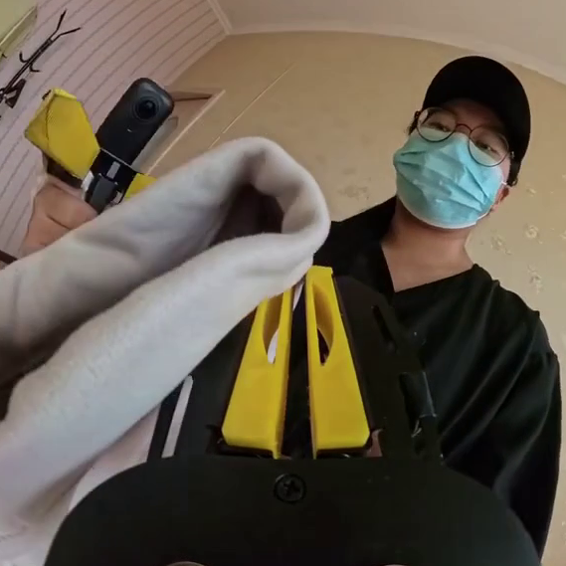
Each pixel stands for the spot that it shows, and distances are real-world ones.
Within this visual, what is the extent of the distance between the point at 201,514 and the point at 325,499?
25 millimetres

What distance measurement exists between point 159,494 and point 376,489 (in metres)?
0.044

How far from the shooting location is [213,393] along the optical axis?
73 millimetres

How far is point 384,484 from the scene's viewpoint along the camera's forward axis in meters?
0.046

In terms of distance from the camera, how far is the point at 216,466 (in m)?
0.052

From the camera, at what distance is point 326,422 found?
0.218 ft

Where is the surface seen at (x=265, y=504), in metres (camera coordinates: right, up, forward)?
(-0.004, -0.043, 0.045)

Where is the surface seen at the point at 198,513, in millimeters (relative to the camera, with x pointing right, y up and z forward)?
(-17, -45, 43)

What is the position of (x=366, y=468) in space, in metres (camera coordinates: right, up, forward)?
(0.017, -0.039, 0.050)

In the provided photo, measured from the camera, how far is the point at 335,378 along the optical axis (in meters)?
0.076

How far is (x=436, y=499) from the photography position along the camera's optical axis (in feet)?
0.136

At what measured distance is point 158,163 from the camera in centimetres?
156.3

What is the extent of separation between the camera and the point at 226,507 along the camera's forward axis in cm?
4.5

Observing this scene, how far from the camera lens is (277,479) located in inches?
1.94
